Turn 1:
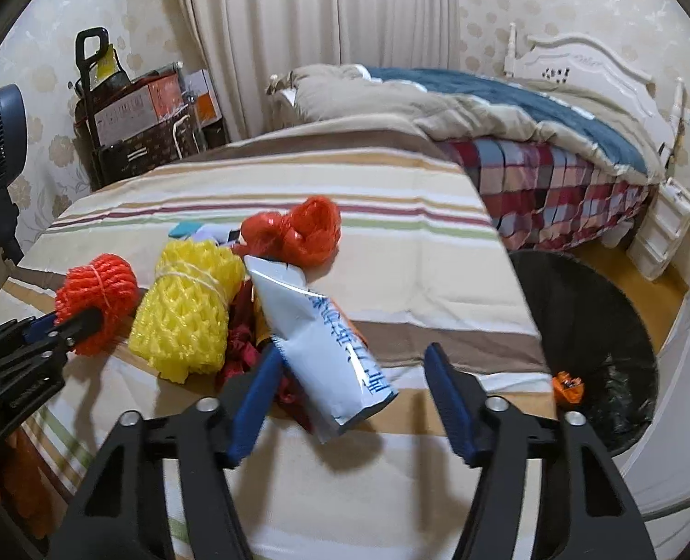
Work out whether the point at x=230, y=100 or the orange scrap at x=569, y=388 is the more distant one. the point at x=230, y=100
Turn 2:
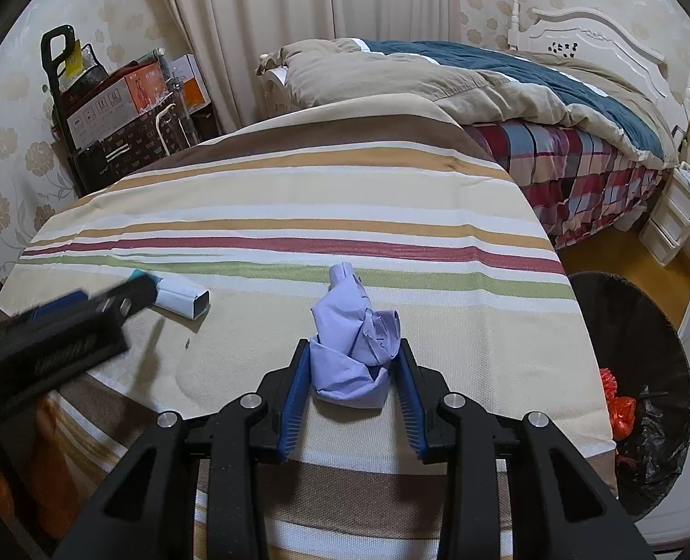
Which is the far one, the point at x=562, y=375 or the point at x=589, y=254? the point at x=589, y=254
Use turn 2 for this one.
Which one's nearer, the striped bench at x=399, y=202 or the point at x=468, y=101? the striped bench at x=399, y=202
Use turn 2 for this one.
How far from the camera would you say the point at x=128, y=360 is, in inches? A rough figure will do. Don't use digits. five inches
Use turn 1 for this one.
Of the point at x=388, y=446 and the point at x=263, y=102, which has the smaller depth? the point at x=388, y=446
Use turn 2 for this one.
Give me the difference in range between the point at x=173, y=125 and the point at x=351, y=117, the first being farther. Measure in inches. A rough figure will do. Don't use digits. twenty-seven inches
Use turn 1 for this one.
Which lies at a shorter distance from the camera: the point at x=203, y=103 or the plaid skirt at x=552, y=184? the plaid skirt at x=552, y=184
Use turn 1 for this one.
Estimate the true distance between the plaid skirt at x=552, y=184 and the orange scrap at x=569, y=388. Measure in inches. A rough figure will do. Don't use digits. twenty-one inches
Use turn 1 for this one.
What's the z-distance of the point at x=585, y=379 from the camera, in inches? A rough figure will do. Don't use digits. ten inches
